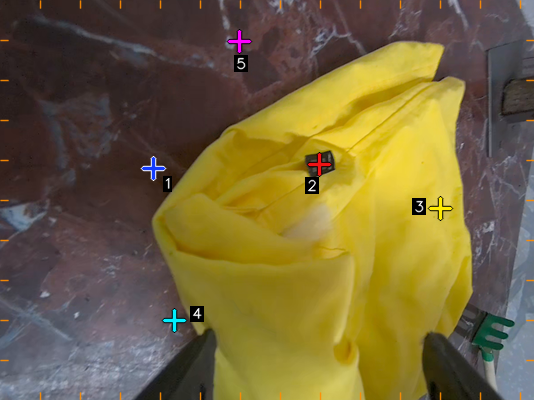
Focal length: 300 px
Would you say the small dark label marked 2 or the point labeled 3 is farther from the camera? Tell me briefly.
I think the point labeled 3.
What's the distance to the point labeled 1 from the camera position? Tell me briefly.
Estimated at 6 in.
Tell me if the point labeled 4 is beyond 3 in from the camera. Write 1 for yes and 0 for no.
1
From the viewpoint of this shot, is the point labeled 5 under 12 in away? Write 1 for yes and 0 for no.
1
